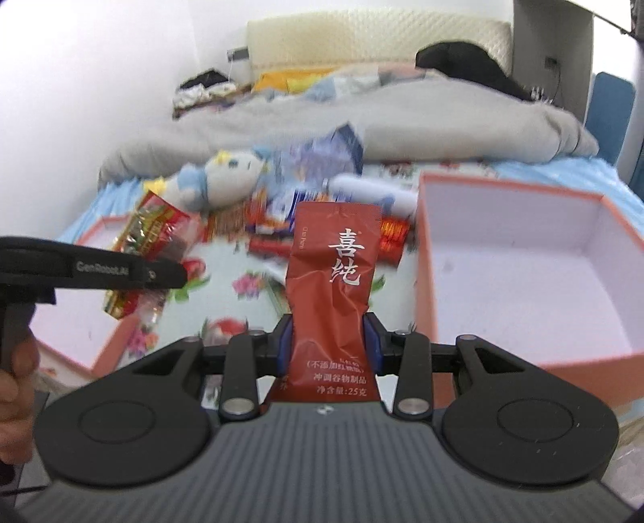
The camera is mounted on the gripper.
Query: Is it the case that the point at (x=386, y=180) is closer to the camera than the point at (x=442, y=38)?
Result: Yes
Query: Between the point at (x=230, y=310) and the point at (x=386, y=180), how far is it, in centimetres? Just the number.
Result: 42.8
Query: What is the distance between the point at (x=442, y=38) and the point at (x=268, y=91), measured point to point, in centimetres? Just the number.
Result: 124.8
Query: Given the point at (x=230, y=310) and the point at (x=102, y=96), return the one farther from the camera.
Result: point at (x=102, y=96)
Query: Depth check: which is nearer the camera, the point at (x=268, y=91) or the point at (x=84, y=303)?
Result: point at (x=84, y=303)
Query: What's the camera's distance to the point at (x=256, y=237), in centimetres? Just the number.
Result: 51.1
Query: need distance the point at (x=256, y=237) to the point at (x=84, y=303)
Give it in centimetres. Just the number.
Result: 35.2
